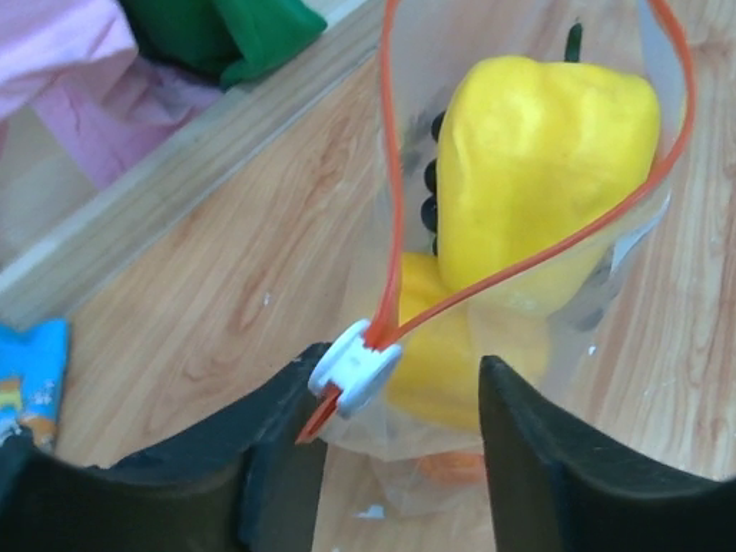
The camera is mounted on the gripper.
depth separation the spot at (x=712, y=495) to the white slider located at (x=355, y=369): 9 cm
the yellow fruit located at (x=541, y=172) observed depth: 17 cm
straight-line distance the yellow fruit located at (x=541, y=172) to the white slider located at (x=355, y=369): 8 cm
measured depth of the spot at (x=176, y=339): 38 cm
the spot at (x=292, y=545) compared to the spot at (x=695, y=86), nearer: the spot at (x=292, y=545)
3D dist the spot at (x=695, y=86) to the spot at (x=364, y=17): 29 cm
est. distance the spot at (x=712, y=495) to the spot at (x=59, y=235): 40 cm
